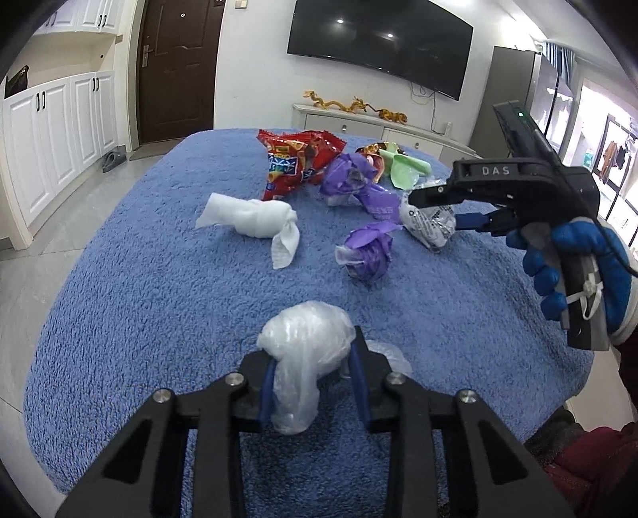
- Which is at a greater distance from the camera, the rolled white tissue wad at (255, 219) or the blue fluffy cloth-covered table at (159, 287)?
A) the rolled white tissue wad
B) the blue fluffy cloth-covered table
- A
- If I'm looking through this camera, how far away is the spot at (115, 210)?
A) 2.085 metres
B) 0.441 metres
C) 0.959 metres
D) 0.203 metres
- D
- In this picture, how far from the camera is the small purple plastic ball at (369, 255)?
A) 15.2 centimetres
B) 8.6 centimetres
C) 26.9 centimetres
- A
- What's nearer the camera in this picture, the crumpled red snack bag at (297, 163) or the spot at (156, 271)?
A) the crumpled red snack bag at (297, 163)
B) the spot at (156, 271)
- B
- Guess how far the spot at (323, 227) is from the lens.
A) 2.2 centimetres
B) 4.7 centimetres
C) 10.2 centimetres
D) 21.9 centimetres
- D
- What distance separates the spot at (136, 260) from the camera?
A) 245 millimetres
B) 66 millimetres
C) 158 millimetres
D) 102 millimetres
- C
